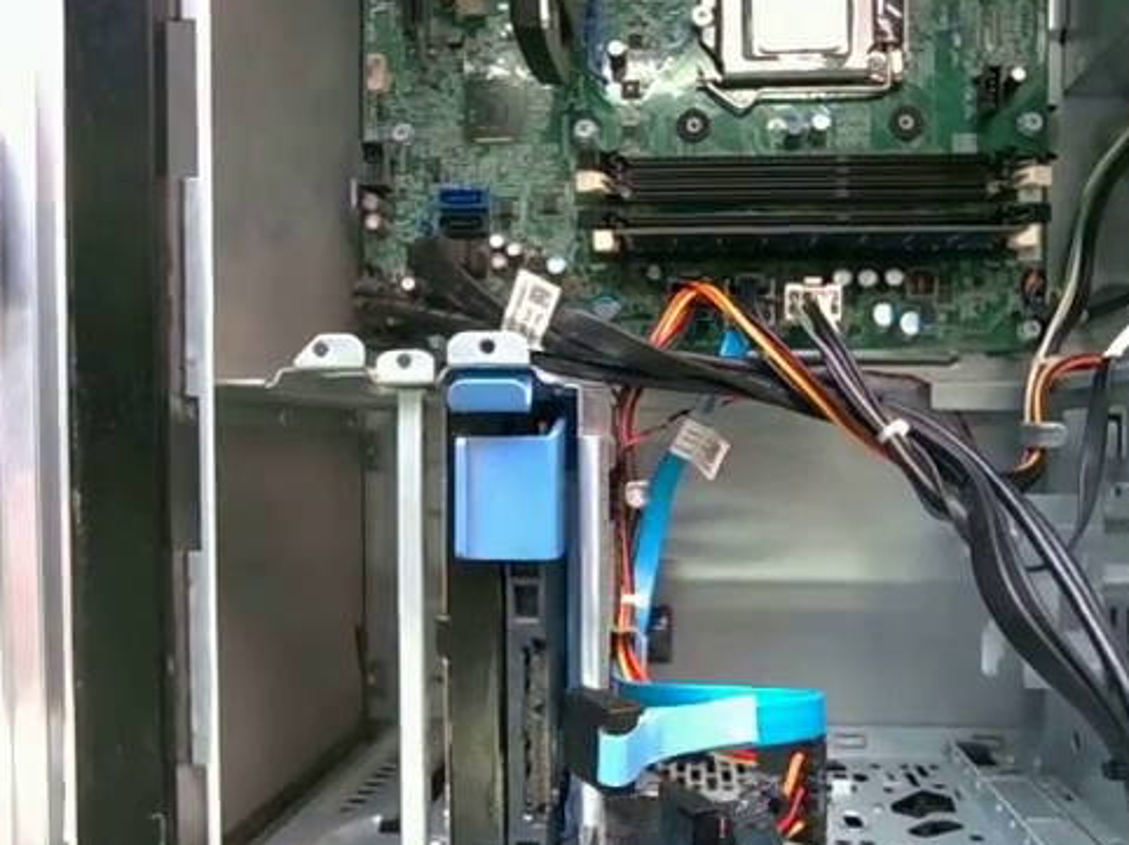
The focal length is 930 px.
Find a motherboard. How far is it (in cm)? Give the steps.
Pixel: (783, 101)
Edges: (364, 131), (1045, 131)
Span in pixels = 1045 - 364 = 681 px
Physical span ~ 24.2 cm
Depth = focal length * physical span / span in pixels = 930 * 24.2 / 681 = 33.0 cm
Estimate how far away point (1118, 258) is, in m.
0.330
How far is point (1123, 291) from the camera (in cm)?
33.1
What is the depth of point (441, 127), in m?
0.334
